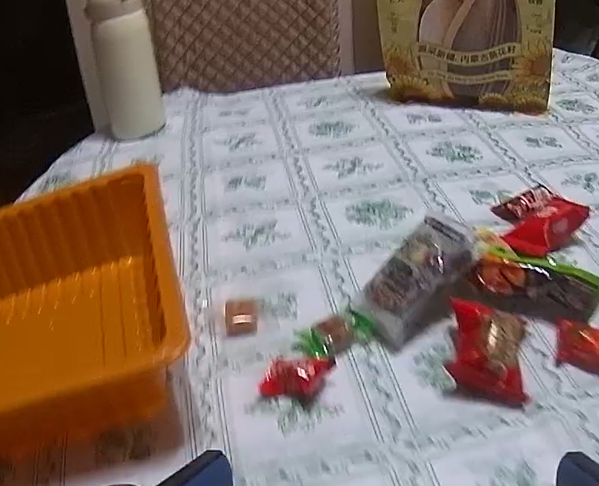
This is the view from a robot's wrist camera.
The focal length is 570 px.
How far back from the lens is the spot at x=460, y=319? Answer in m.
0.327 metres.

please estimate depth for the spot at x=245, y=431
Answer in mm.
304 millimetres.

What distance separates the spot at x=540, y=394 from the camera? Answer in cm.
29.8 centimetres.

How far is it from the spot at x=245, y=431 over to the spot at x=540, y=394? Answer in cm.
16.9 centimetres.

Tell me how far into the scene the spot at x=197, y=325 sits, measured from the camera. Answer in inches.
14.9 inches.

